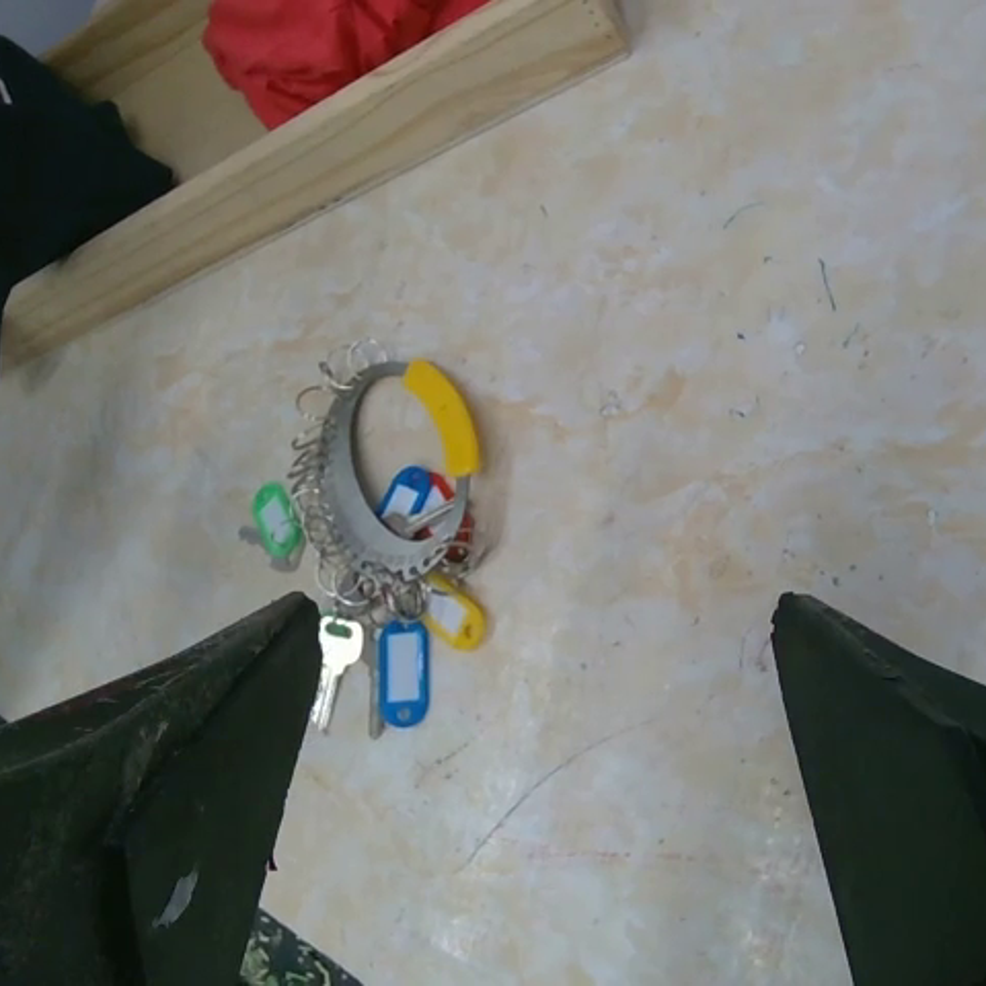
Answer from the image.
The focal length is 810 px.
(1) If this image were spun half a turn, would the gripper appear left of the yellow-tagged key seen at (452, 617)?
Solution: yes
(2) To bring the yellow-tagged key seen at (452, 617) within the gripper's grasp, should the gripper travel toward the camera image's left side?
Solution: yes
